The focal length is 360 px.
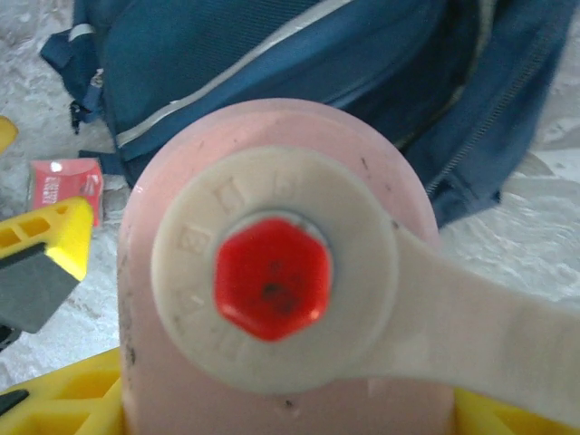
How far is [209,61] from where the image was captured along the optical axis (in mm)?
231

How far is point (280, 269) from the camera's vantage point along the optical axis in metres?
0.050

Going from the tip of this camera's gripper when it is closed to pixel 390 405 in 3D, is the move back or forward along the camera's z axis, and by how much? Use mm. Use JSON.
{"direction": "back", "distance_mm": 37}

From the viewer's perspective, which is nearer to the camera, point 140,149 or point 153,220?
point 153,220

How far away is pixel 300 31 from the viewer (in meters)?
0.197

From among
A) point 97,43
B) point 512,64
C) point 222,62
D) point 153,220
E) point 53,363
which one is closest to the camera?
point 153,220

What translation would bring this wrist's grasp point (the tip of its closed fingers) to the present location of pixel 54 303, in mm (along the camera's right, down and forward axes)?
(-100, 0, 53)

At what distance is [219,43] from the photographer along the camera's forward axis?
225 millimetres

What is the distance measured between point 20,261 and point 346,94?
17.1 cm

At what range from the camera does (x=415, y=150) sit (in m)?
0.189

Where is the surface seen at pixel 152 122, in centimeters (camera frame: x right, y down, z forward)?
(-10.1, -6.9, 25.6)

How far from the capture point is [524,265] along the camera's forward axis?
0.680 ft

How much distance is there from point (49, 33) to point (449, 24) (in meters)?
0.516

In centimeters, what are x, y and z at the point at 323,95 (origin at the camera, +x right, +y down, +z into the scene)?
(1.8, -6.9, 20.0)

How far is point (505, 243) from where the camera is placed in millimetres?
212

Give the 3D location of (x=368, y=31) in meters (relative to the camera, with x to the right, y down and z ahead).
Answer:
(0.041, -0.099, 0.186)

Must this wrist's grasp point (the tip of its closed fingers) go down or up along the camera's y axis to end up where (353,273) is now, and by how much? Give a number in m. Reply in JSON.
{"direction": "up", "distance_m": 0.027}

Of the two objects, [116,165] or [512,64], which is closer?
[512,64]

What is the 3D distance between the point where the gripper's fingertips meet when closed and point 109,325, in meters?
0.382

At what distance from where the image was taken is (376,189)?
6.1 centimetres

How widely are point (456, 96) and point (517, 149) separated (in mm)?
48

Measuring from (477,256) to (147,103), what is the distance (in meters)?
0.251

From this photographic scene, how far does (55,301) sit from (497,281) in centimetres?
23.4

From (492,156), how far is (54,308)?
222mm

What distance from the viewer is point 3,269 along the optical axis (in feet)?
0.431

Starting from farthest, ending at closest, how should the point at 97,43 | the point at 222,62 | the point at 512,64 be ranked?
the point at 97,43 > the point at 222,62 > the point at 512,64

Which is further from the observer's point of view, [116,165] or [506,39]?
[116,165]
